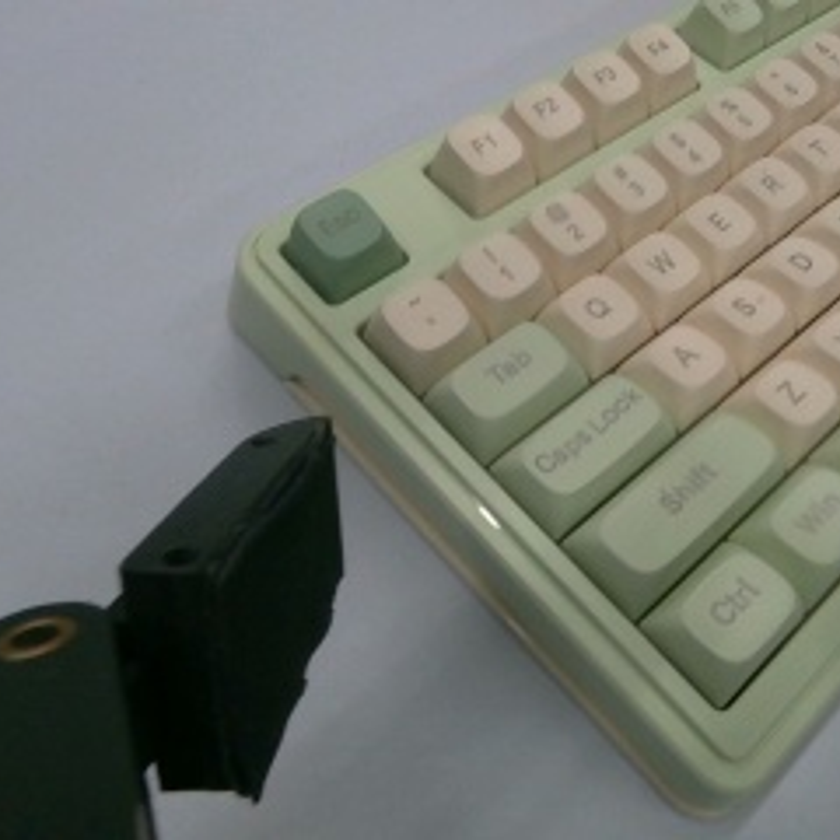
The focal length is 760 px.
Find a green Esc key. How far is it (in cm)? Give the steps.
Location: (344, 253)
Edges: (299, 272), (381, 217)
Span in pixels = √((381 - 299)² + (272 - 217)²) = 99 px
Physical span ≈ 2.0 cm
Distance from the camera = focal length × physical span / span in pixels = 760 × 2.0 / 99 = 15.4 cm
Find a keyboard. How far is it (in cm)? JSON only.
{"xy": [831, 211], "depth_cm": 17.0}
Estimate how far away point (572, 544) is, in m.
0.130
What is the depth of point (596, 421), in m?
0.138
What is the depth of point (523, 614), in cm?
13.6
